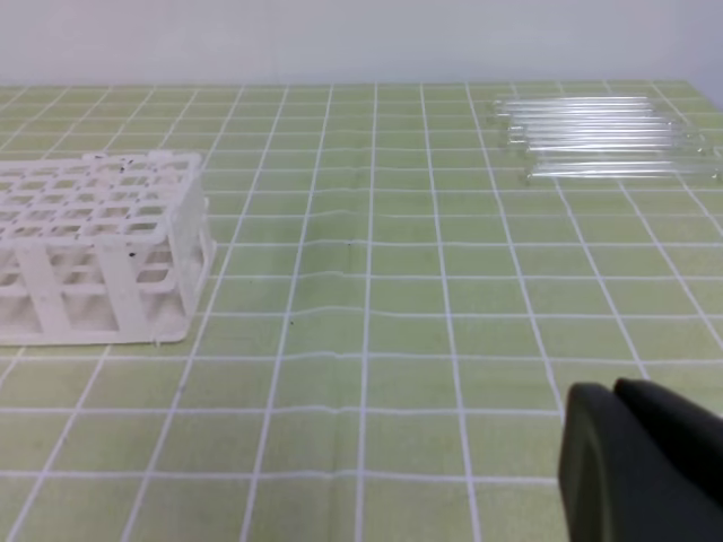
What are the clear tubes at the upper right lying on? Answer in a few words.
a green gridded surface

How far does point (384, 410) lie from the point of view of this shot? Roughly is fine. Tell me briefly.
Somewhere near 34cm.

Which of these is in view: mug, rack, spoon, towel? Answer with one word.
Rack

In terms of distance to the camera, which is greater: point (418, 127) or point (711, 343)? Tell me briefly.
Point (418, 127), I'd say.

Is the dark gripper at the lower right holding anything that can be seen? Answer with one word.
No

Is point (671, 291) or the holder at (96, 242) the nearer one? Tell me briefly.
The holder at (96, 242).

